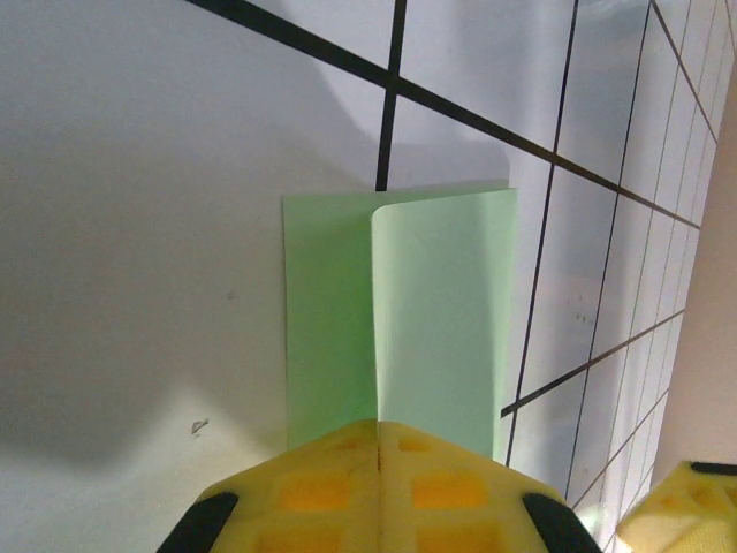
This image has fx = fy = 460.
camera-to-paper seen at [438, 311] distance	5.1 inches
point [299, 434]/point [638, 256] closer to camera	Point [299, 434]
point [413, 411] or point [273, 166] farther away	Point [413, 411]
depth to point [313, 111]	3.4 inches
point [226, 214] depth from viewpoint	3.0 inches
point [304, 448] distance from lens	3.1 inches
